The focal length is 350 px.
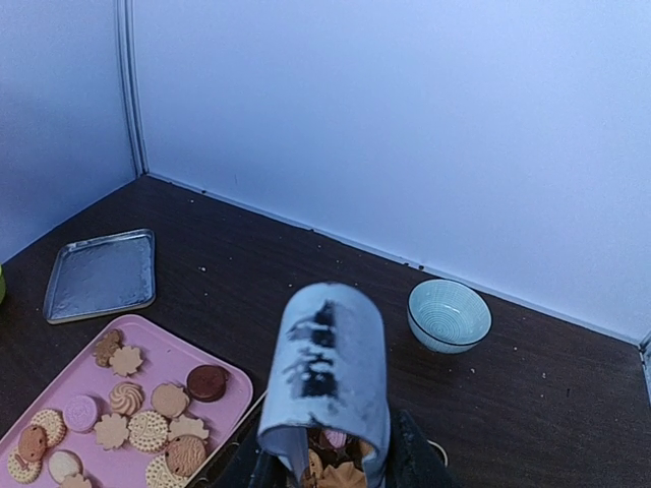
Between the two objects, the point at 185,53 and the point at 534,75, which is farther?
the point at 185,53

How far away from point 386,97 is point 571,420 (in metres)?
0.515

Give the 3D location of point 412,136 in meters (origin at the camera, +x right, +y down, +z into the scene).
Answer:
(0.120, -0.153, 0.481)

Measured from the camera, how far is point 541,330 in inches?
17.93

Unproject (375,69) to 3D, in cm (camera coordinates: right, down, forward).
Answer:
(6.5, -24.6, 45.1)

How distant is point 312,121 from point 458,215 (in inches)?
10.81

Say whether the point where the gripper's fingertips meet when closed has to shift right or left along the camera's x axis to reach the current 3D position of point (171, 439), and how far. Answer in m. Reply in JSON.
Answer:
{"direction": "left", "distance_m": 0.159}

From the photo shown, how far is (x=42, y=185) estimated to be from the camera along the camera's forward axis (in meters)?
0.534

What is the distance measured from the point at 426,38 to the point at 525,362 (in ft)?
1.523

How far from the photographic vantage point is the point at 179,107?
0.634 meters

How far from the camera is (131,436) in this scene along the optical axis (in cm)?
27.1

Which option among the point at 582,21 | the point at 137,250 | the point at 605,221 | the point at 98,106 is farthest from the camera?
the point at 98,106

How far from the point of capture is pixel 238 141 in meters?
0.617

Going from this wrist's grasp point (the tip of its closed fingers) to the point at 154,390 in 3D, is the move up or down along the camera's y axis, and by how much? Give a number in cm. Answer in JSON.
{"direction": "down", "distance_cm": 10.6}

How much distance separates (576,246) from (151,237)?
698 mm

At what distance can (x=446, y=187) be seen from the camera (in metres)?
0.497

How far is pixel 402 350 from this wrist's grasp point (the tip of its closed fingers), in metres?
0.350

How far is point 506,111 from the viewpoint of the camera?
40.2cm

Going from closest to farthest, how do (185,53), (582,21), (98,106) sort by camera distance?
(582,21) → (185,53) → (98,106)

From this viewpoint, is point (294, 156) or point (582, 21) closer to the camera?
point (582, 21)

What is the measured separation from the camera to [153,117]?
68.1cm

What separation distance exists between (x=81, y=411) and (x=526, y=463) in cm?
49.1

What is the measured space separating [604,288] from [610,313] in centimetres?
6.2

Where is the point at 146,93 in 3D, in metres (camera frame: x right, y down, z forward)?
(-0.412, -0.333, 0.651)

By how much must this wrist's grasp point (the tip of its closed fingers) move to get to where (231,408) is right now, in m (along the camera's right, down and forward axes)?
(-0.107, 0.122, 0.235)

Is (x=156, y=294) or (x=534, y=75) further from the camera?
(x=156, y=294)

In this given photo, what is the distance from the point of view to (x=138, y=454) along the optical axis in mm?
264
